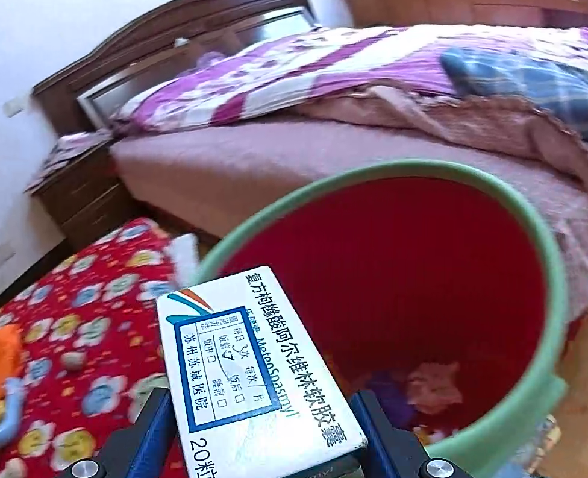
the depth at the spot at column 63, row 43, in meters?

I'd estimate 1.58m.

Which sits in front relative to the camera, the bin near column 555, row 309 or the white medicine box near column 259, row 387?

I'd say the white medicine box.

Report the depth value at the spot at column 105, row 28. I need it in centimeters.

Its depth is about 172cm.

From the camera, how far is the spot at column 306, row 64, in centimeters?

I'd estimate 145cm.

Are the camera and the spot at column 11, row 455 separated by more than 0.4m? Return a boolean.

False

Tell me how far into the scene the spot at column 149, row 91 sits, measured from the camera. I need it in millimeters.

That's 1653mm.

